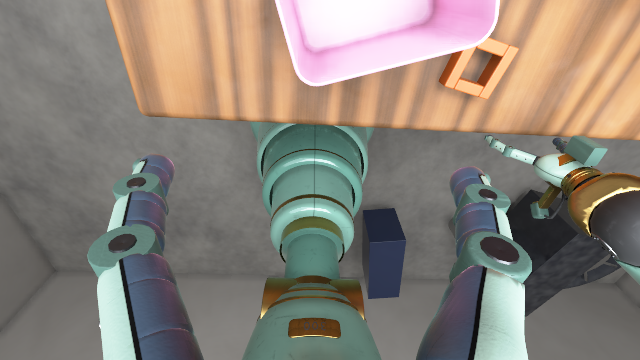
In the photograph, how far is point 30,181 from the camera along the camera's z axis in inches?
53.25

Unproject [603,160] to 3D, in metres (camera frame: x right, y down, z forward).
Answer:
(1.339, -0.092, 1.343)

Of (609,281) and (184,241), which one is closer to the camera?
(184,241)

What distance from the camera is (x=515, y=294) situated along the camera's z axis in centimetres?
5.2

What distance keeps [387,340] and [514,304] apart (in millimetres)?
1686

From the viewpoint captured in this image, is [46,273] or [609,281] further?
[609,281]

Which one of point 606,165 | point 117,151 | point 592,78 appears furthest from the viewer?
point 606,165

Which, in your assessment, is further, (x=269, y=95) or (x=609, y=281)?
(x=609, y=281)

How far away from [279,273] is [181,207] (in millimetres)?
707

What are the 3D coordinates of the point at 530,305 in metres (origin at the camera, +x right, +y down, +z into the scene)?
(1.033, 0.616, 1.396)

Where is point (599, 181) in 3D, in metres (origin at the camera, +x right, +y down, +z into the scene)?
(0.276, 0.001, 0.281)

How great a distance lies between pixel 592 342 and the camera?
1545 mm

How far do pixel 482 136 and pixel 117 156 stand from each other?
1.638 metres

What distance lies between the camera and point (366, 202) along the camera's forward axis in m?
1.461

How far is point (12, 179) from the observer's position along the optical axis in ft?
4.411

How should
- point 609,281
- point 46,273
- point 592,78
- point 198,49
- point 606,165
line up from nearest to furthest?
1. point 198,49
2. point 592,78
3. point 606,165
4. point 46,273
5. point 609,281

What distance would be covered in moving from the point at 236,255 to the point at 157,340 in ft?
5.723

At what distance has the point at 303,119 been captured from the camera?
1.242 ft

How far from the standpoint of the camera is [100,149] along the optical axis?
4.147 ft

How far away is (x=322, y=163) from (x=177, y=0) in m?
0.369

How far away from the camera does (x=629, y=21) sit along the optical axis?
319 mm

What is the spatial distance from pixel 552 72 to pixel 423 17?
183 mm

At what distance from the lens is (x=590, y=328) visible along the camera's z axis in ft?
5.288
